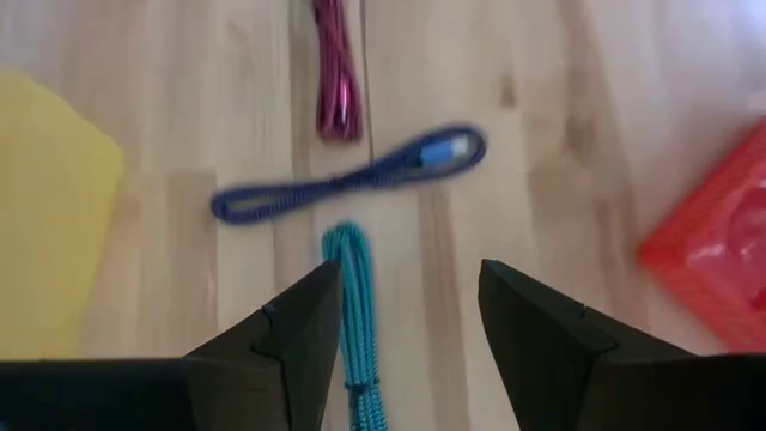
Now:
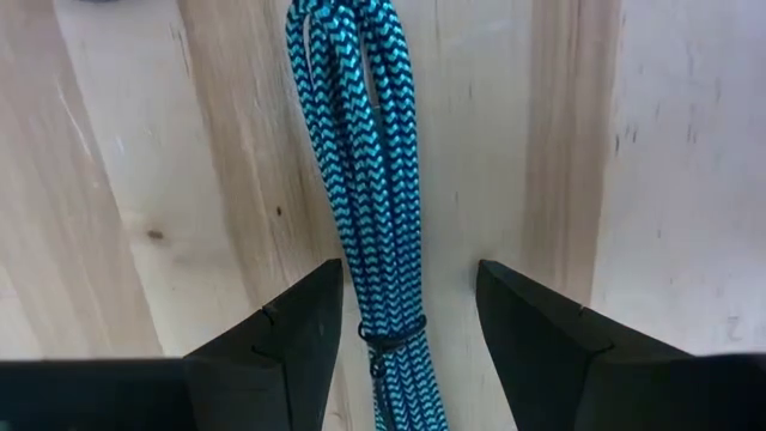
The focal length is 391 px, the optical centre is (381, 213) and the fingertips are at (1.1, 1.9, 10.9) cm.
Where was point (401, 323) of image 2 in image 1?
[367, 377]
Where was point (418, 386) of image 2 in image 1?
[376, 425]
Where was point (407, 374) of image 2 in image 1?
[370, 416]
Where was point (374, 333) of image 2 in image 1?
[351, 384]
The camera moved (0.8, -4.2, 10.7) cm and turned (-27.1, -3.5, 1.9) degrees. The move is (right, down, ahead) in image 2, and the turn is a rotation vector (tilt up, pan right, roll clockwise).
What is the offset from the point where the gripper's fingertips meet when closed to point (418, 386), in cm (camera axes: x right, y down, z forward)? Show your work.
Match in image 1: (376, 425)
Lens distortion: small
Corrected for the turn = (376, 425) rotated by (27.1, 3.5, -1.9) degrees = (403, 222)
Disparity in y = 222 - 386 = -164 px
Pixels from centre = 222 - 213 = 9 px
Depth = (focal length * move down - pixels from centre * move ahead) / disparity = (391 * (-4.2) - 9 * 10.7) / (-164) = (-1642.2 - 96.3) / (-164) = -1738.5 / (-164) = 10.6 cm
Right of the camera = (x - centre x) * depth / focal length = (418 - 381) * 10.6 / 391 = 1.0 cm
Down from the camera = (y - centre y) * depth / focal length = (386 - 213) * 10.6 / 391 = 4.7 cm
From the fingertips = (right, down, depth) - fingertips = (1.0, 4.7, 10.6) - (1.1, 1.9, 10.9) = (-0.1, 2.8, -0.3) cm
Between the fingers? no
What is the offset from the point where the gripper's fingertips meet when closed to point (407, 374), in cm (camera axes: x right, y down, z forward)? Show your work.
Match in image 1: (370, 416)
Lens distortion: small
Corrected for the turn = (370, 416) rotated by (27.1, 3.5, -1.9) degrees = (397, 215)
Disparity in y = 215 - 374 = -159 px
Pixels from centre = 215 - 213 = 2 px
Depth = (focal length * move down - pixels from centre * move ahead) / disparity = (391 * (-4.2) - 2 * 10.7) / (-159) = (-1642.2 - 21.4) / (-159) = -1663.6 / (-159) = 10.5 cm
Right of the camera = (x - centre x) * depth / focal length = (407 - 381) * 10.5 / 391 = 0.7 cm
Down from the camera = (y - centre y) * depth / focal length = (374 - 213) * 10.5 / 391 = 4.3 cm
From the fingertips = (right, down, depth) - fingertips = (0.7, 4.3, 10.5) - (1.1, 1.9, 10.9) = (-0.4, 2.4, -0.4) cm
Between the fingers? no
